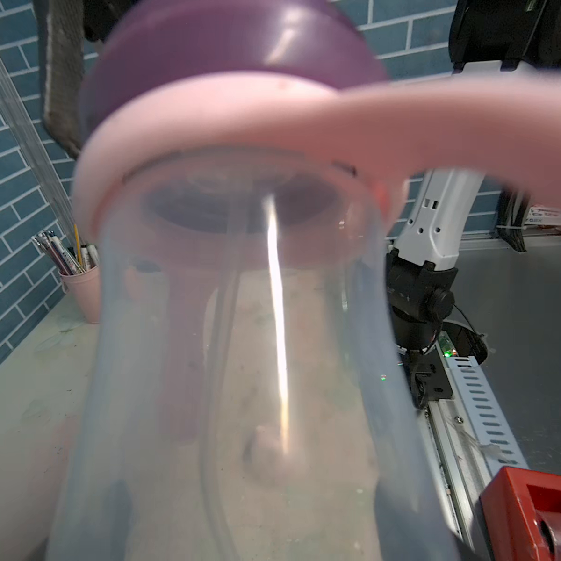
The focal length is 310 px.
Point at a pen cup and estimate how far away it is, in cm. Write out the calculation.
Pixel: (83, 285)
Opposite edges: (80, 273), (90, 323)
Apparent size = √((90 - 80)² + (323 - 273)²) = 51 px
Real size ≈ 10.6 cm
Distance = focal length × real size / apparent size = 310 × 10.6 / 51 = 64.4 cm
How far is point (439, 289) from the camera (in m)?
0.398
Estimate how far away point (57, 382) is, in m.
0.555
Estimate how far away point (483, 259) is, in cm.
63.0
